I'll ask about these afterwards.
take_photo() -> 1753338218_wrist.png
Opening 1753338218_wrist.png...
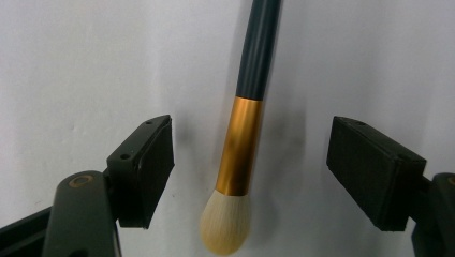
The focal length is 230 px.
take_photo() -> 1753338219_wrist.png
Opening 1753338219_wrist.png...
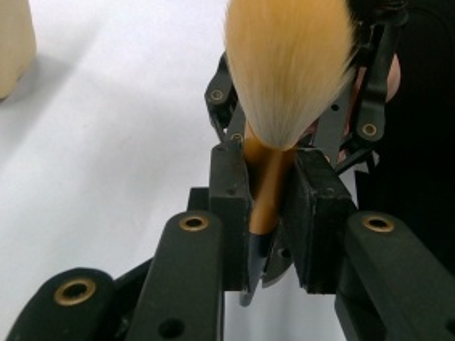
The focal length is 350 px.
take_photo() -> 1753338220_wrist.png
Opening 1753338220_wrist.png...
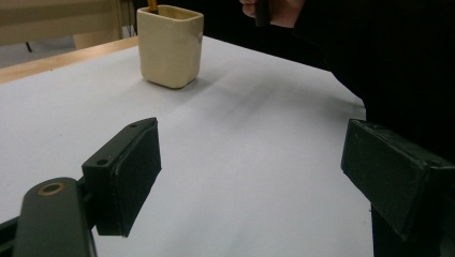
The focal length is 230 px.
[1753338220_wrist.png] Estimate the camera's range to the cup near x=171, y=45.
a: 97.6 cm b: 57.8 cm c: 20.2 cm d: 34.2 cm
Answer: d: 34.2 cm
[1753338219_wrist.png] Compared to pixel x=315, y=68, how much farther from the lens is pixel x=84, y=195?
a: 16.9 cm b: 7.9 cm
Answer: a: 16.9 cm
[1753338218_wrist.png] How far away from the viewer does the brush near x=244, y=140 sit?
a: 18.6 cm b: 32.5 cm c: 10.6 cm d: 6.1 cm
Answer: c: 10.6 cm
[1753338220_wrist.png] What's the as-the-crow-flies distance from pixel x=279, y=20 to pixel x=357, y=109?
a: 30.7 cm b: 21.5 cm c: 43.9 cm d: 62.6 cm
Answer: b: 21.5 cm
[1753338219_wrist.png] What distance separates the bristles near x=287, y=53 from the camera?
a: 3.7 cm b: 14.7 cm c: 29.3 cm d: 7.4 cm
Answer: d: 7.4 cm
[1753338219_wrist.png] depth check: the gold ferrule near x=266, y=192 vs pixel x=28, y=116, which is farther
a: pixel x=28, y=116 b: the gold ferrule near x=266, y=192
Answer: a: pixel x=28, y=116
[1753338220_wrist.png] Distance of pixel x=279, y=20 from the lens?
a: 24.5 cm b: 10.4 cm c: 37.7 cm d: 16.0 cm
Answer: c: 37.7 cm
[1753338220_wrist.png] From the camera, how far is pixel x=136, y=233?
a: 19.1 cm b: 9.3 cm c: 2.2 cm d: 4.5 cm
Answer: a: 19.1 cm
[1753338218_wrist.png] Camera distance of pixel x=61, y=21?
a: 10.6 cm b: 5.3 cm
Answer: a: 10.6 cm
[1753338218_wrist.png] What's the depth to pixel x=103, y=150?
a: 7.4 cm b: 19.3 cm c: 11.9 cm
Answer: c: 11.9 cm
